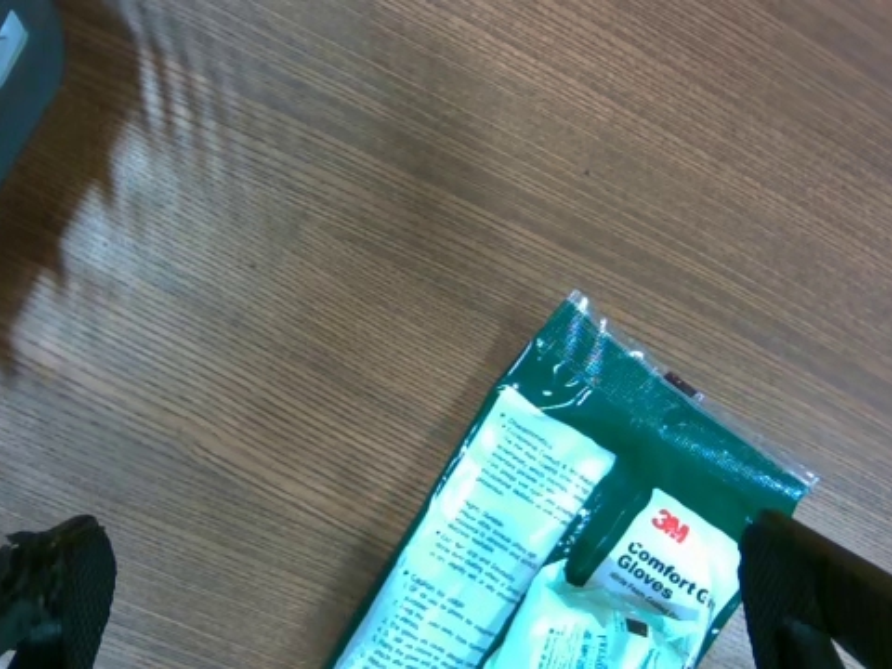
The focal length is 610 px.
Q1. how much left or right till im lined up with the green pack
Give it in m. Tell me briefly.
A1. Something like 0.068 m right.

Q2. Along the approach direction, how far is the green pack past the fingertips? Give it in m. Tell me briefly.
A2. 0.116 m in the pointing direction.

